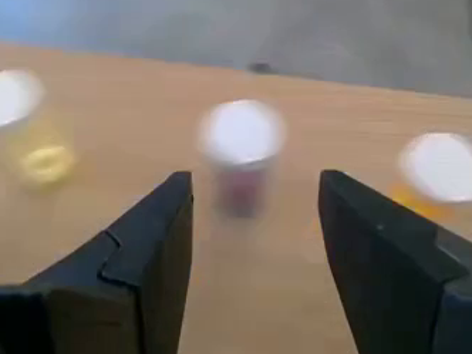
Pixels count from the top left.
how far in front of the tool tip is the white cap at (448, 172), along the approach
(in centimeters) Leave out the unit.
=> 4.2
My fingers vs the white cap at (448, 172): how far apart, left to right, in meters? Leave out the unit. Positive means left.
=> -0.067
